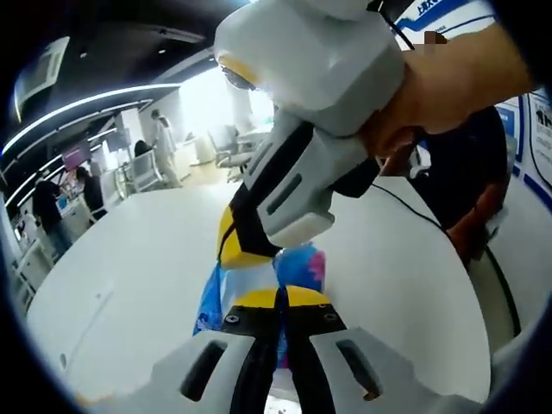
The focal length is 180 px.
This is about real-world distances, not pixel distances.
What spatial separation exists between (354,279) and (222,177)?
10.272 ft

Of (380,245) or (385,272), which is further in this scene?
(380,245)

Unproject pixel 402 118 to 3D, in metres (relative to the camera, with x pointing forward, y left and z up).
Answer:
(0.064, -0.055, 0.040)

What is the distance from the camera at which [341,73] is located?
43 mm

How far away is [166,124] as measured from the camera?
255.1 centimetres

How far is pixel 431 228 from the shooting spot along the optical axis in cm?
23.2

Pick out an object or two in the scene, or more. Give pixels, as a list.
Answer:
- soft blue plastic-wrapped packet (259, 281)

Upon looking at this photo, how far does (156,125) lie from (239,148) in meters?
1.692

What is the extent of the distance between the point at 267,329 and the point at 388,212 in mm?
311

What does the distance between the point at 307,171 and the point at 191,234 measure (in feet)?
1.069

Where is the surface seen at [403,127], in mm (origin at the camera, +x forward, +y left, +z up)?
(69, -59, 38)

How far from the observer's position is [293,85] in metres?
0.053

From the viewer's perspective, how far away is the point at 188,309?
0.183 meters

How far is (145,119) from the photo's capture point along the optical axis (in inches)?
160.51

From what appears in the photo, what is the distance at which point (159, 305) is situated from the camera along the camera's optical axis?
0.184 m

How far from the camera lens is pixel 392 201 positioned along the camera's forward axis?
32.3 centimetres

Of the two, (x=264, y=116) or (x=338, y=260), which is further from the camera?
(x=264, y=116)

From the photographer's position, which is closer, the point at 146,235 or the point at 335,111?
the point at 335,111
